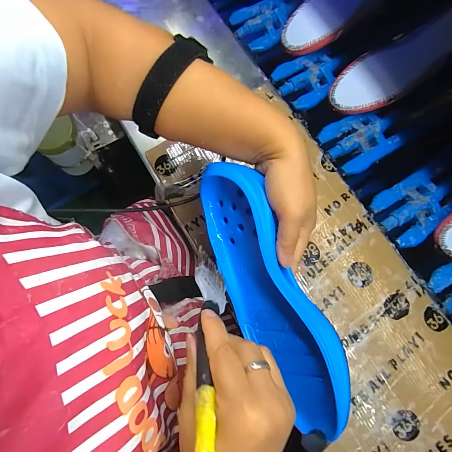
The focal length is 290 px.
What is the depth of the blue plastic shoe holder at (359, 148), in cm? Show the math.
Opposite edges: (330, 158), (391, 117)
Physical size ≈ 12.2 cm
Size in pixels = sqrt((391 - 330)^2 + (158 - 117)^2) = 73 px
Distance from the camera = focal length * physical size / size in pixels = 290 * 12.2 / 73 = 48.5 cm
